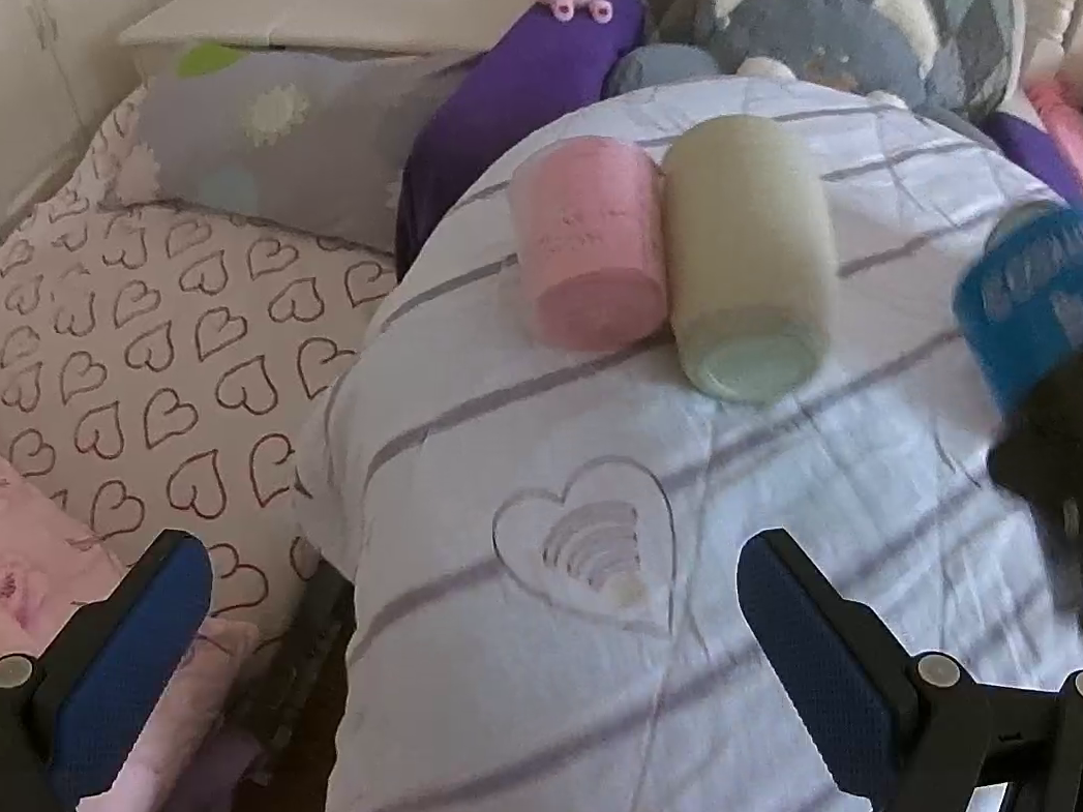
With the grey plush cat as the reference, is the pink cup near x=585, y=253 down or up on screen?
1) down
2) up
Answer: 1) down
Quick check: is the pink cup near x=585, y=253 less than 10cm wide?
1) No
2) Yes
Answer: 2) Yes
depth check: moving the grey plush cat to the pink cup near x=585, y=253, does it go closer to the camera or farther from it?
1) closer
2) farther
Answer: 1) closer
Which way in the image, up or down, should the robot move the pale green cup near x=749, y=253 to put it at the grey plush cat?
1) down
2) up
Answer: 2) up
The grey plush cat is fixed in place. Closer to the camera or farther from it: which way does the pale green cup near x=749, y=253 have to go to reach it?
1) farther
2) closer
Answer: 1) farther
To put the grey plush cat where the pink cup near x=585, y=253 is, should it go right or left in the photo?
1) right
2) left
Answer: 2) left
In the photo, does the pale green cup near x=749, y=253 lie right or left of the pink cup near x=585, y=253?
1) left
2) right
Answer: 2) right
